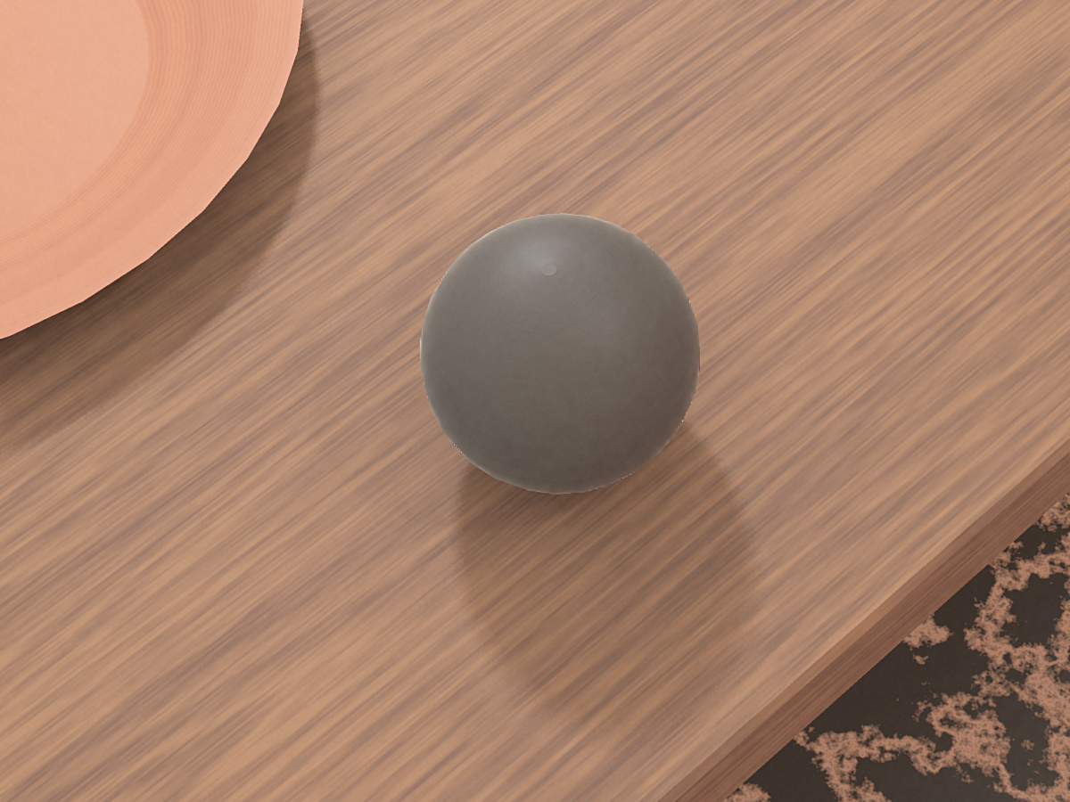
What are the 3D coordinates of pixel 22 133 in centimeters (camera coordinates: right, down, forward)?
(-14.7, -7.7, 54.7)

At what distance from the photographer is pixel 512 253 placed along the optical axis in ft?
1.415

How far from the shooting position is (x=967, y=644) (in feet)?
3.603

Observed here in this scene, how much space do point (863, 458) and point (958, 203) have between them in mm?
85

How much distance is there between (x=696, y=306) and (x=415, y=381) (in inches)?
2.99

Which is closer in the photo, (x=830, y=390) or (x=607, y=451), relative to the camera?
(x=607, y=451)

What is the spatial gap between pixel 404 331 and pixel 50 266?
0.096 m

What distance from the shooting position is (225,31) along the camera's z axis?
0.550 metres

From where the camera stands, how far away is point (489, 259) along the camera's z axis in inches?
17.07

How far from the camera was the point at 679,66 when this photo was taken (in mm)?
546

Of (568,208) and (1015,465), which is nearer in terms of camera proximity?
(1015,465)

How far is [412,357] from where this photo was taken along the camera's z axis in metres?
0.498

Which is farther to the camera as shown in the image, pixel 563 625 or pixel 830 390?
pixel 830 390

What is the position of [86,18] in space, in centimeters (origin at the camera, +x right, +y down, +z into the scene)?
(-13.4, -11.5, 57.1)

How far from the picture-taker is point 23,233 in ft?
1.721

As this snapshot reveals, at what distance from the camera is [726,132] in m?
0.531

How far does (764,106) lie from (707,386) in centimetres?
9.5

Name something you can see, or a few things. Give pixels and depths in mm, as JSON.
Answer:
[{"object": "ball", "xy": [560, 353], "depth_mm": 420}]
